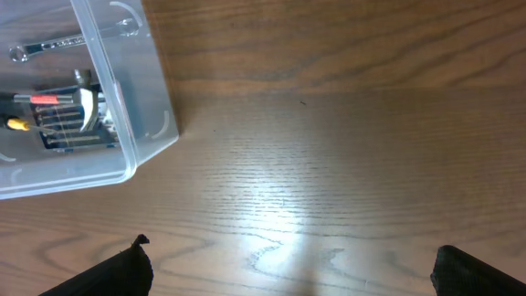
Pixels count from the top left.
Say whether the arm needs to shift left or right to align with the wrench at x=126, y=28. Left, as far as I can tell.
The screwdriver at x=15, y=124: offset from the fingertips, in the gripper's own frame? Move 33.9 centimetres left, 3.7 centimetres down and 27.2 centimetres forward.
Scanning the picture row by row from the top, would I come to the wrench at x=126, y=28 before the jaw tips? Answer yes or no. Yes.
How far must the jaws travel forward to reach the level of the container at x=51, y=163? I'd say 25.6 centimetres.
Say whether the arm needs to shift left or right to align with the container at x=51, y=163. For the container at x=51, y=163, it's left.
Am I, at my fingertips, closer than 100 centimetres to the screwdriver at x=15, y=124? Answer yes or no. Yes
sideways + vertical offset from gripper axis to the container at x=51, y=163 The alignment correction needed for the container at x=51, y=163 in gripper coordinates is 29.7 centimetres left and 8.2 centimetres down.
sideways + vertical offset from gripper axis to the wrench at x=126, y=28 The alignment correction needed for the wrench at x=126, y=28 in the gripper frame is 17.3 centimetres left and 7.0 centimetres up.
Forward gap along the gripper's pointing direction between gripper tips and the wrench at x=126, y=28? Roughly 26.5 centimetres.
